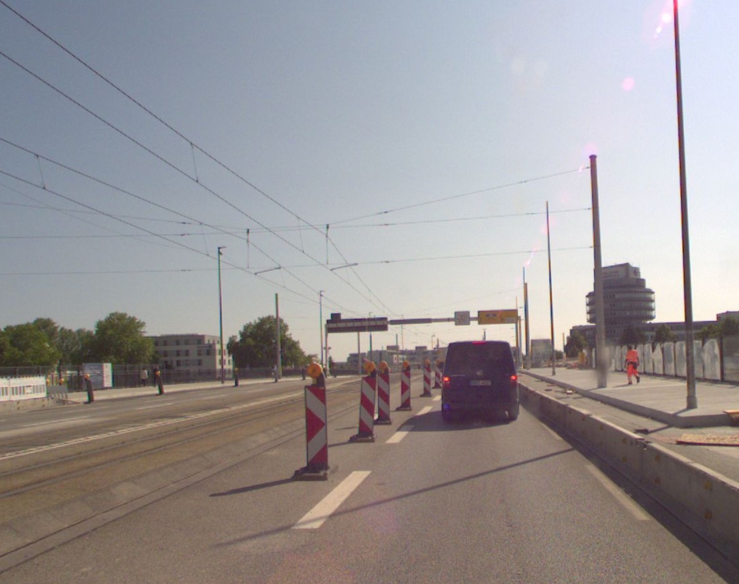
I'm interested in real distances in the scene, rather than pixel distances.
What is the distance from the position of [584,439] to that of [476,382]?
4.09 meters

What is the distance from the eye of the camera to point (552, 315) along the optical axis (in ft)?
143

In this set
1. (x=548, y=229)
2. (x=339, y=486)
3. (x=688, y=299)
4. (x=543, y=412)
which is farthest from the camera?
(x=548, y=229)

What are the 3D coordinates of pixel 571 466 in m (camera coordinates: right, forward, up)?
(2.77, 8.31, -2.34)

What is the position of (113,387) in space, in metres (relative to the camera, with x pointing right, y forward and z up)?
(-18.72, 51.95, -7.22)

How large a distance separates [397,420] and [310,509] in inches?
379

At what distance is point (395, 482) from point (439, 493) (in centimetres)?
87

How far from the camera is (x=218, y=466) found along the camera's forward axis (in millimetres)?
9754

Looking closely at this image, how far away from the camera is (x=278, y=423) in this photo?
1465 centimetres

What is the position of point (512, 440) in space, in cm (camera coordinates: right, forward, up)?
(265, 1129, -266)

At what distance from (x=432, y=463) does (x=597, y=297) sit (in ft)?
62.3

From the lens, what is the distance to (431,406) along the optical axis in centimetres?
2085

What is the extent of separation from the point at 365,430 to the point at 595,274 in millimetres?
17100

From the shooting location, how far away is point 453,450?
34.2 feet

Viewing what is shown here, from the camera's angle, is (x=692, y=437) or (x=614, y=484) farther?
(x=692, y=437)

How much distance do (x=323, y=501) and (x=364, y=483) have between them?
139 cm

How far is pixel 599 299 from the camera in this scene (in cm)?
2586

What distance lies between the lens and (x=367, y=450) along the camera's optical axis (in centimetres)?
1089

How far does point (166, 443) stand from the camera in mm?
11707

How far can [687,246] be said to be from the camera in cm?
1503

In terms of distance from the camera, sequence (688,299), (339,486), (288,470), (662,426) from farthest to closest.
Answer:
(688,299) > (662,426) > (288,470) > (339,486)

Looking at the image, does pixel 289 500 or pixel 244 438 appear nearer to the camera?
pixel 289 500

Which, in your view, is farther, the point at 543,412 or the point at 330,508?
the point at 543,412
